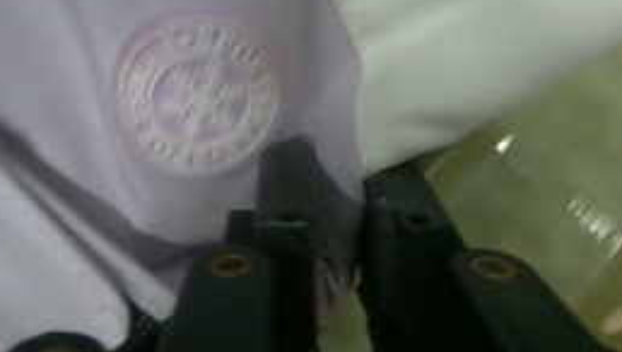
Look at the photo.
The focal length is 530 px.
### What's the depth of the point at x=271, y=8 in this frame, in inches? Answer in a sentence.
From the viewpoint of this photo, the point at x=271, y=8 is 3.2 in away.

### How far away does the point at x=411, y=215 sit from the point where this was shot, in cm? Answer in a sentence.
The point at x=411, y=215 sits 8.1 cm from the camera.

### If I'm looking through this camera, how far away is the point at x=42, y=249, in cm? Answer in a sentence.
From where the picture was taken, the point at x=42, y=249 is about 7.0 cm away.

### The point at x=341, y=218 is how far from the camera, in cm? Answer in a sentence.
The distance from the camera to the point at x=341, y=218 is 9.5 cm.

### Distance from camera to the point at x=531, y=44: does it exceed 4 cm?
yes

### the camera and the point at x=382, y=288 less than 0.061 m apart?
no

